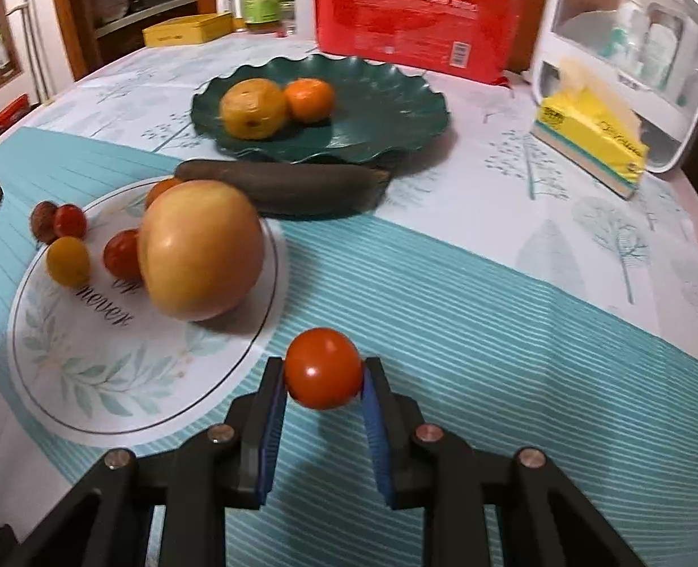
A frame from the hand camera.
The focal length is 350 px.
Please compute the straight-line distance between the cherry tomato @ (323, 366) and the mandarin @ (309, 100).
A: 0.16 m
B: 0.23 m
C: 0.50 m
D: 0.34 m
=> B
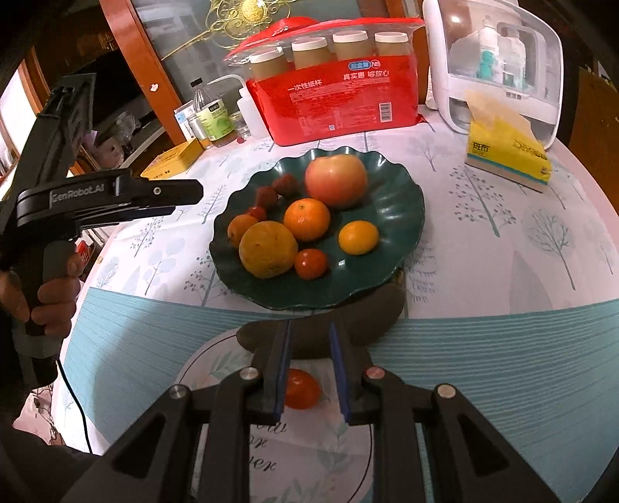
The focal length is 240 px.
Please compute the straight-line distance between the spot at pixel (267, 207) and the small red tomato @ (302, 388).
A: 0.43 m
B: 0.21 m
=> B
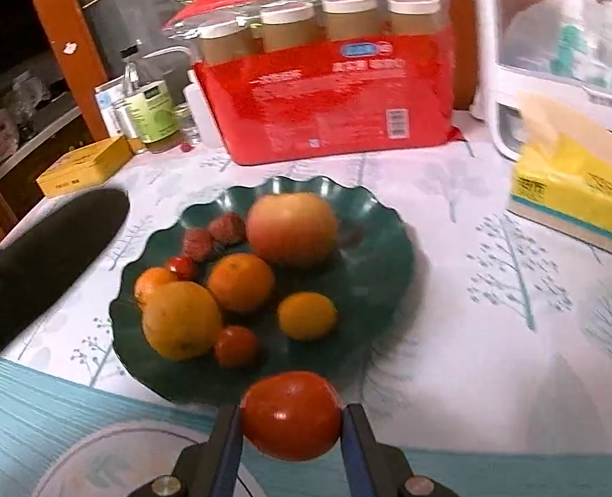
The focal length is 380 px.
Please compute the straight-line distance between the yellow tissue pack @ (577, 194) and the bench @ (567, 324).
A: 0.12 m
B: 0.08 m
=> A
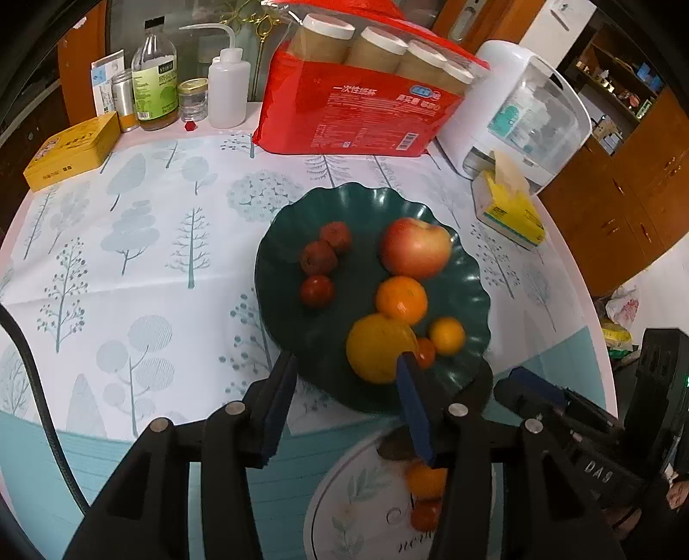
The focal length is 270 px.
Please compute the straight-line distance between the large yellow orange @ (379, 347) and the spot at pixel (260, 449).
A: 0.07 m
B: 0.24 m
C: 0.03 m
D: 0.13 m
=> D
